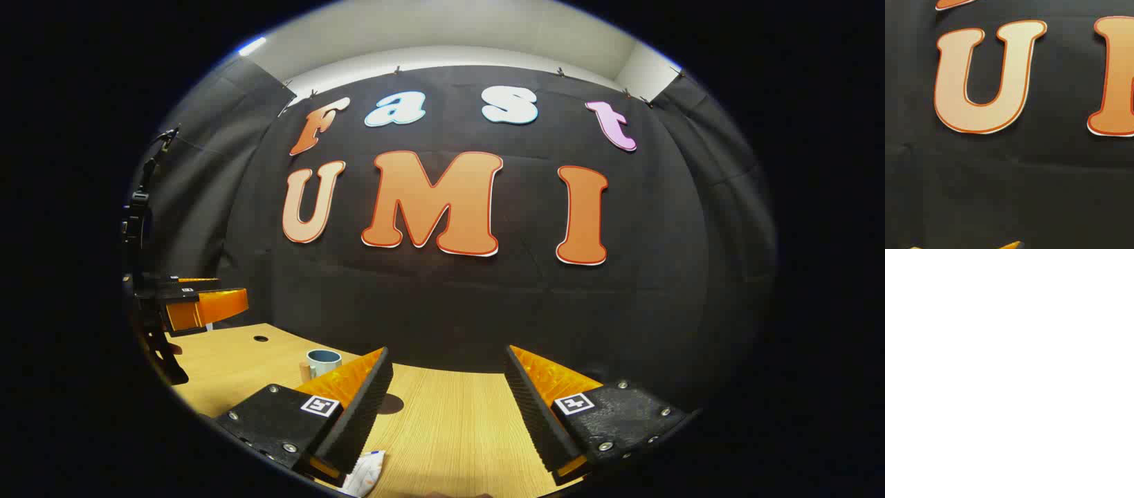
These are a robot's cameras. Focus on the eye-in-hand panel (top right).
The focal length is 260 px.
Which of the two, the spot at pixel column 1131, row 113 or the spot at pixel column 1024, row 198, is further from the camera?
spot at pixel column 1024, row 198
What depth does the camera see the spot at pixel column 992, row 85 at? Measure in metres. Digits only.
0.623
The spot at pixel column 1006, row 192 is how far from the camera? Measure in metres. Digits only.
0.593
